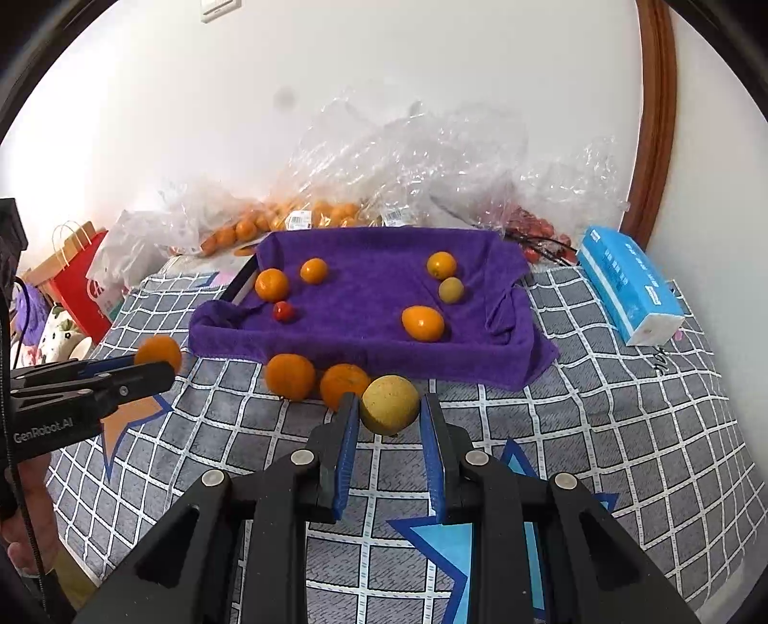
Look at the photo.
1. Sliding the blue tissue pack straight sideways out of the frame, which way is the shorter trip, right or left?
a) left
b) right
b
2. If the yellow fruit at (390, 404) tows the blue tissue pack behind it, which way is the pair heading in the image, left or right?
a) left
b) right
a
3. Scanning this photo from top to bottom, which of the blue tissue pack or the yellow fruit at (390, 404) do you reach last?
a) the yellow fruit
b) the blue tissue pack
a
